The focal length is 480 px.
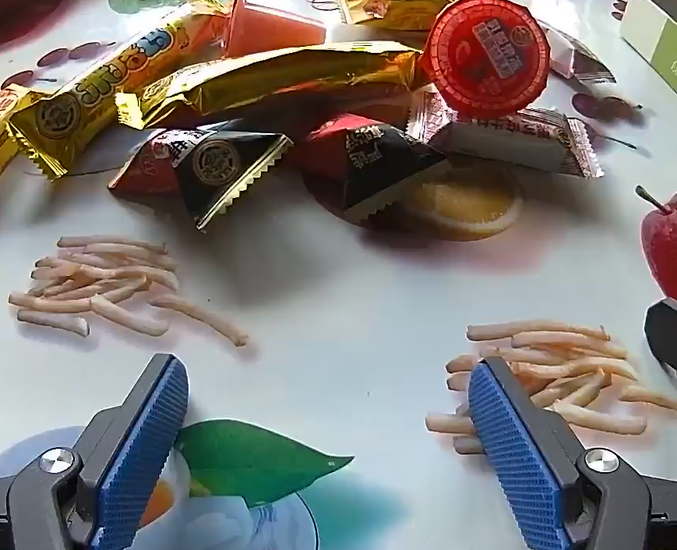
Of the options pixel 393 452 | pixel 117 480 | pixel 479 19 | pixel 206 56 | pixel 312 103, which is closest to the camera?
pixel 117 480

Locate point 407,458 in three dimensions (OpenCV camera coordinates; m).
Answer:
(0.017, 0.046, 0.114)

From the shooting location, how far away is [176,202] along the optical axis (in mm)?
157

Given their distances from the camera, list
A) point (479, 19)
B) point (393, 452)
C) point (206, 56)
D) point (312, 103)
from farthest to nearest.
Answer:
1. point (206, 56)
2. point (312, 103)
3. point (479, 19)
4. point (393, 452)

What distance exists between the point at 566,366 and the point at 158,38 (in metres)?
0.20

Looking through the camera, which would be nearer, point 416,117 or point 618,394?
point 618,394

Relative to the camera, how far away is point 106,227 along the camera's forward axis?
15.0 centimetres

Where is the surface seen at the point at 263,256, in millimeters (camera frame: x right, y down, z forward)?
(-23, -6, 146)

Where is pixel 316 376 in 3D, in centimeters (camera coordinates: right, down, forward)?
(-0.6, 2.7, 12.6)

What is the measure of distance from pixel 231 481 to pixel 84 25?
0.27 meters

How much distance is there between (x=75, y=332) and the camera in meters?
0.13

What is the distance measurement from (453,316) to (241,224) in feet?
0.24

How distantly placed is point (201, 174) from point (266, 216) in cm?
2.7

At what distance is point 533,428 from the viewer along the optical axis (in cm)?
8.7

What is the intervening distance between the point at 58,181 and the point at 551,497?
186 millimetres

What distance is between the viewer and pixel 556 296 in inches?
5.55

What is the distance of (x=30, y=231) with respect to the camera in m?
0.15

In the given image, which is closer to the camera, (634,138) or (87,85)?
(87,85)

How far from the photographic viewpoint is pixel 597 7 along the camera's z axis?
0.905ft

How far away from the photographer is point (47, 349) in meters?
0.12

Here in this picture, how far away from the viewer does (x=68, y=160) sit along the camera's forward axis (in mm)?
159

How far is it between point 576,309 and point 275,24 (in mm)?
153

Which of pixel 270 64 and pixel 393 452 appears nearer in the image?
pixel 393 452
